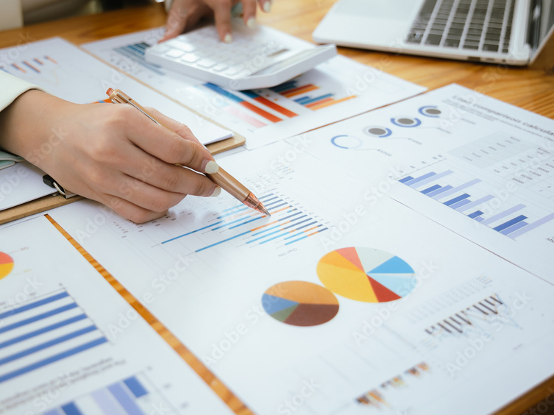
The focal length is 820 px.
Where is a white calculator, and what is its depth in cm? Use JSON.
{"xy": [239, 57], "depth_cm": 79.9}
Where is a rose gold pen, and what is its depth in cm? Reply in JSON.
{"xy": [215, 176], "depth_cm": 59.8}
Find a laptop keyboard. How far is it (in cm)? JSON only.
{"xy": [466, 14], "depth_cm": 89.5}
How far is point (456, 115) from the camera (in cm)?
73.3
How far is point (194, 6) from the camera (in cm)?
89.7
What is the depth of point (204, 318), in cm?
51.5
